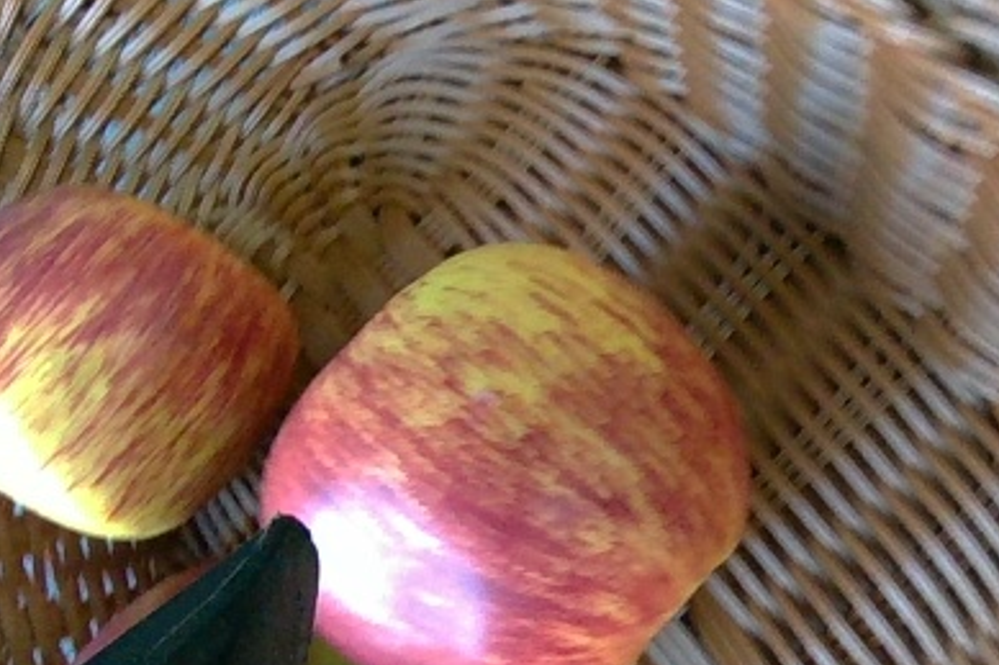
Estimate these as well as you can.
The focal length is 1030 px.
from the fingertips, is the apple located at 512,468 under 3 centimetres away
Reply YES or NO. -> NO
